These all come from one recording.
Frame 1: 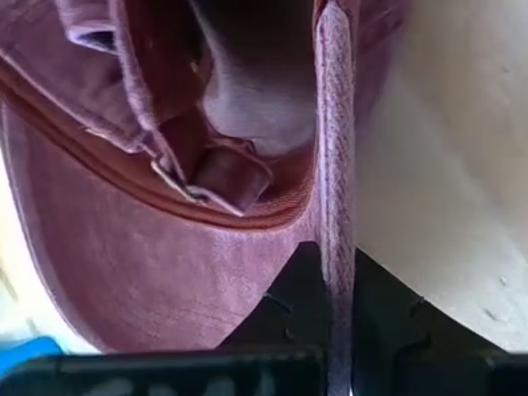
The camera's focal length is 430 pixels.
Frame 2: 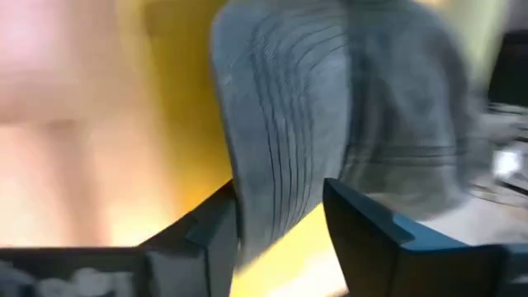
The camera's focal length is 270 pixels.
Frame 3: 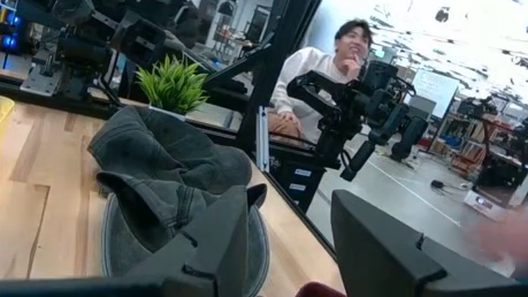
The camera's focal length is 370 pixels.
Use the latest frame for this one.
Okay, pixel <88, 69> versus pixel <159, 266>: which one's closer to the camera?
pixel <159, 266>
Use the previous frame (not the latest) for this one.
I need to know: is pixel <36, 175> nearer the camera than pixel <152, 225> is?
Yes.
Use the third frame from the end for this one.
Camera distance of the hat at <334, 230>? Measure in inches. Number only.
3.2
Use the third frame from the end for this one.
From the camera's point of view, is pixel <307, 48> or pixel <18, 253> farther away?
pixel <18, 253>
